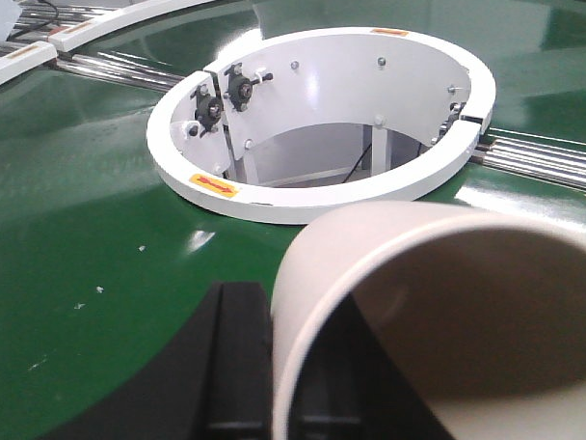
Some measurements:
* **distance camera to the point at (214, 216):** 675 mm
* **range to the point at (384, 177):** 644 mm
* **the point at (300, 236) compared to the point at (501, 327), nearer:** The point at (501, 327)
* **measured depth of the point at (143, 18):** 1372 mm
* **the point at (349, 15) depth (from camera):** 1254 mm
